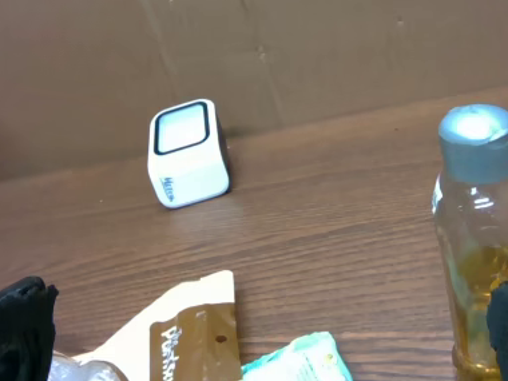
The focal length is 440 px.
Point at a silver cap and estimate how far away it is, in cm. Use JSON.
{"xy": [477, 131], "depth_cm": 17.8}
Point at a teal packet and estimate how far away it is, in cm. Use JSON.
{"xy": [305, 364], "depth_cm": 26.0}
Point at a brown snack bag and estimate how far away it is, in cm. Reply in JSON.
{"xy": [174, 346], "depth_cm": 28.8}
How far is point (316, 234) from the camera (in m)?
0.41
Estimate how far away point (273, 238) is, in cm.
41.9
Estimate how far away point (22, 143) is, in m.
0.78
